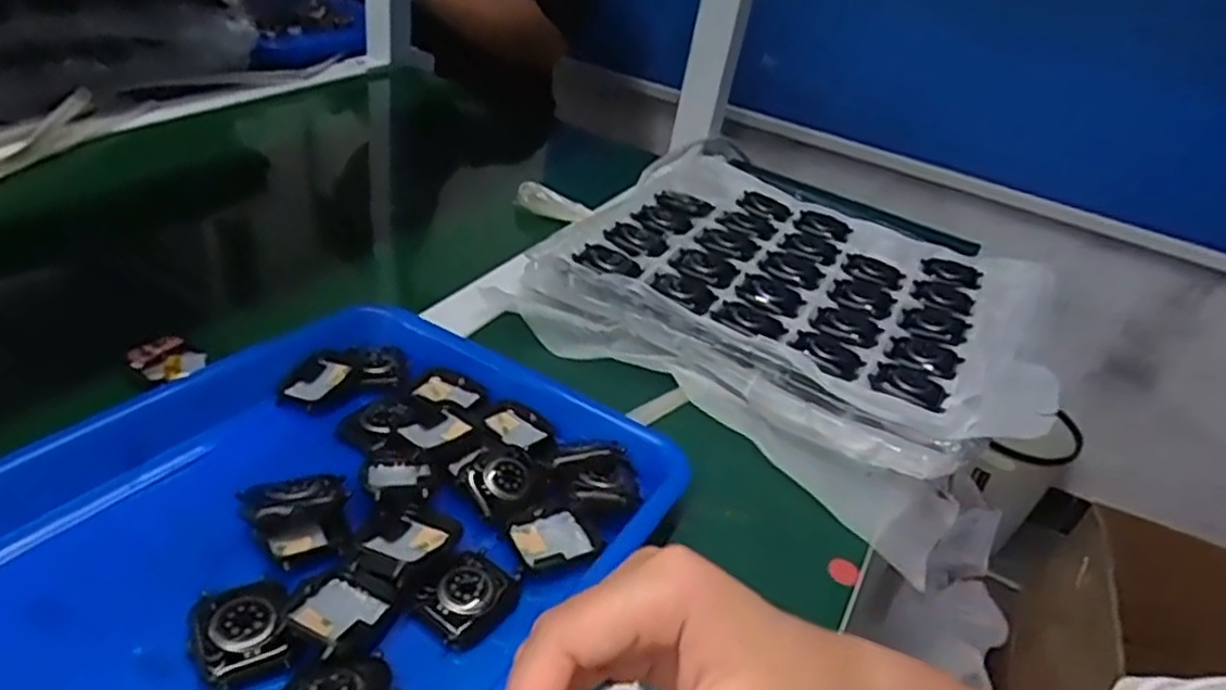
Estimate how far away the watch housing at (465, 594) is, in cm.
33.4
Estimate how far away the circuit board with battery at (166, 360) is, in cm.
44.8
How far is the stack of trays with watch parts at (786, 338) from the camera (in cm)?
56.1
